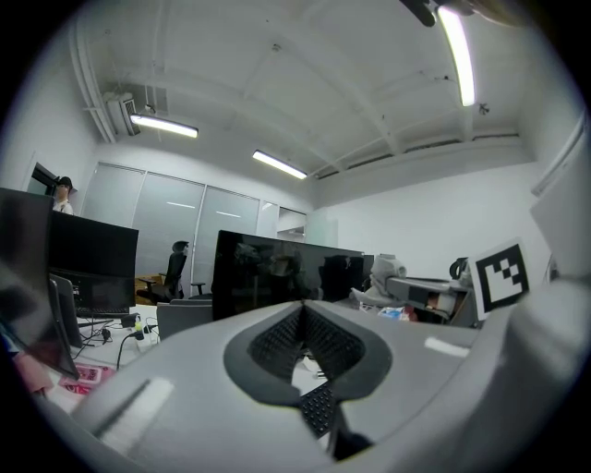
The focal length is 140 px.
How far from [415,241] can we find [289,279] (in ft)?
8.62

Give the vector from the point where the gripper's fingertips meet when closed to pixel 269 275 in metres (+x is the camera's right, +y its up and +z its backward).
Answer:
(-0.079, -0.045, -0.215)

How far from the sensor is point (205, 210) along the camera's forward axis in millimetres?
2279

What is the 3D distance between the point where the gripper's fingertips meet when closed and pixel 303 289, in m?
0.30

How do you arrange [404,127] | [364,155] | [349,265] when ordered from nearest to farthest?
[349,265], [404,127], [364,155]

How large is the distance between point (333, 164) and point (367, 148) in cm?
90.3

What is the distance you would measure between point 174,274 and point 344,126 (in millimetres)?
3682

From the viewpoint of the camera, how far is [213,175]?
238.4cm

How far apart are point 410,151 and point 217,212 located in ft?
13.67

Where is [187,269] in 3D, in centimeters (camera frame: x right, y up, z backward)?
(-191.2, -59.4, -200.0)

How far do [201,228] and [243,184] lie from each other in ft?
4.12

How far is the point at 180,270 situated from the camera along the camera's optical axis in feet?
4.99

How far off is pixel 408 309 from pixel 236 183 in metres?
3.15

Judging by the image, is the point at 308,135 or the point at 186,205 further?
the point at 308,135

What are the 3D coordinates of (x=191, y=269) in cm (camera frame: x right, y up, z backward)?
(-186.1, -59.8, -203.9)

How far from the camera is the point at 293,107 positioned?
76.54 inches

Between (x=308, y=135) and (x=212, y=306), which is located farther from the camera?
(x=308, y=135)

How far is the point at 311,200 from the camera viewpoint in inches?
158.71

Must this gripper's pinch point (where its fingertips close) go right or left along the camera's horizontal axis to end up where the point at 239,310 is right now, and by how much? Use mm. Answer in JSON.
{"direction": "left", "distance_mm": 139}

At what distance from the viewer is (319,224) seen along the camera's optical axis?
3390 millimetres

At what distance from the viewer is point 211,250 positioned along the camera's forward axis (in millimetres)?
2292

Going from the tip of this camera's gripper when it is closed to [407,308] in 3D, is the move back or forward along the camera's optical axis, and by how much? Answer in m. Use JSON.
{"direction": "forward", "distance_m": 0.060}

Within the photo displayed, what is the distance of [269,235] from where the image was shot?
3098mm

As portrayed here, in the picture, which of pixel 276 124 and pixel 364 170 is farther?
pixel 364 170

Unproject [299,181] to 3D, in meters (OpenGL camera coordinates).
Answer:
(0.029, 1.514, -3.783)

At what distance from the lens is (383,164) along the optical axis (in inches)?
101.93

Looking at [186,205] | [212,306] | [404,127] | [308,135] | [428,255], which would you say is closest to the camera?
[212,306]
